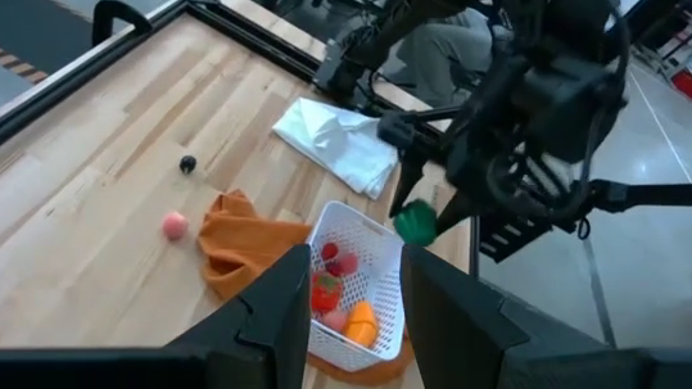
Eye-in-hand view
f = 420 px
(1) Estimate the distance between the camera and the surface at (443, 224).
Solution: 47.2 centimeters
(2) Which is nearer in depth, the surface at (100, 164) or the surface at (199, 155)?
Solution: the surface at (100, 164)
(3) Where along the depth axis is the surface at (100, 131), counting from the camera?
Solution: 59.4 centimeters
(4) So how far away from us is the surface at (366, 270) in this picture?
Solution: 66.2 centimeters
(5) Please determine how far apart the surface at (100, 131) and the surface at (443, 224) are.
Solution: 50.3 centimeters
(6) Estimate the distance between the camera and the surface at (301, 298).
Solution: 8.3 centimeters
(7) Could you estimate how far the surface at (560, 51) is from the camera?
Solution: 36.4 centimeters
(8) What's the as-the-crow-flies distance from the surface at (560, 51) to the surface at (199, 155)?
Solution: 51.3 centimeters
